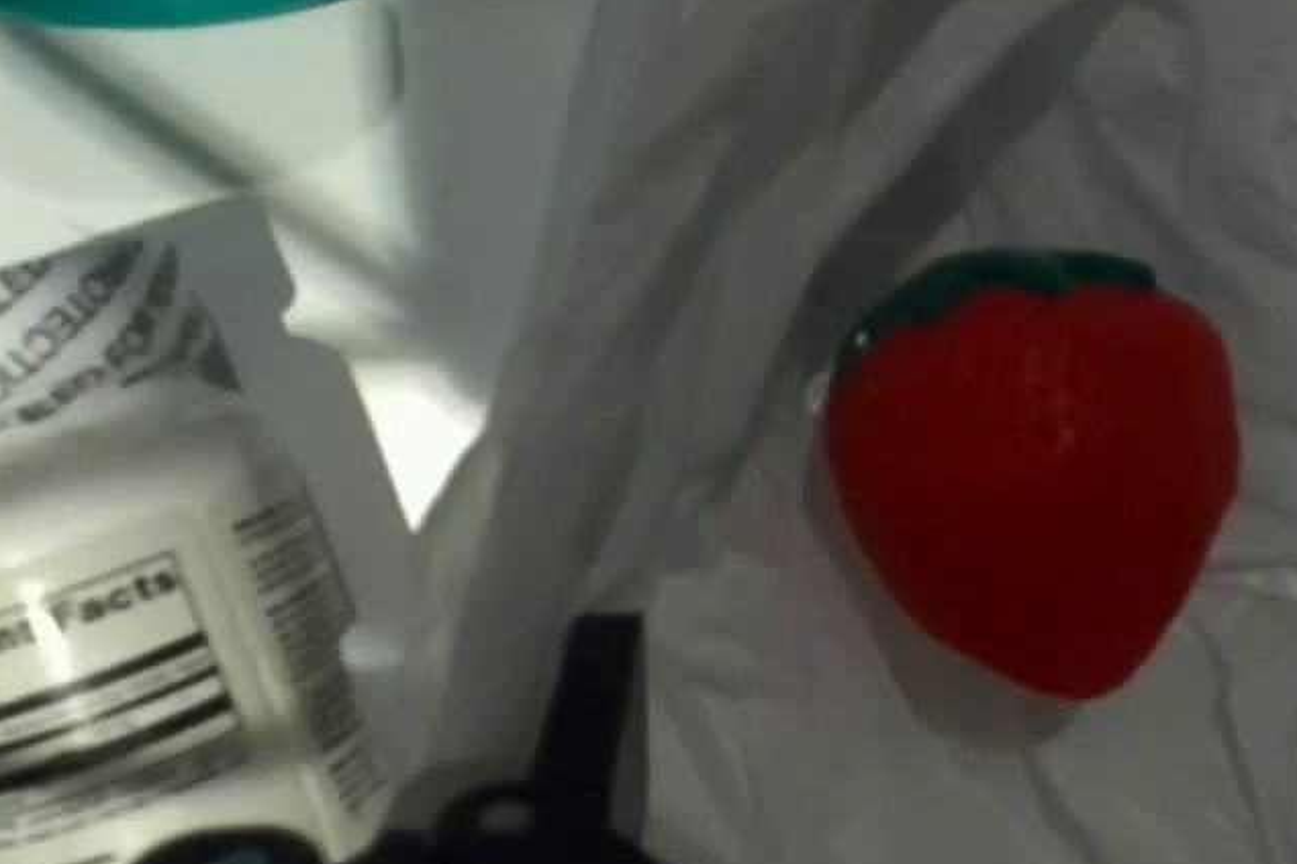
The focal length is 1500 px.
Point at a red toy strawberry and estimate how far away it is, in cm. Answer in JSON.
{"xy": [1032, 399], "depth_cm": 15.5}
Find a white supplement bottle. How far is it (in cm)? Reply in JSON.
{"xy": [97, 589], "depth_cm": 14.3}
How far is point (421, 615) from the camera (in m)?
0.191
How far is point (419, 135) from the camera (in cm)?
18.2
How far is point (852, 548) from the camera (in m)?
0.191
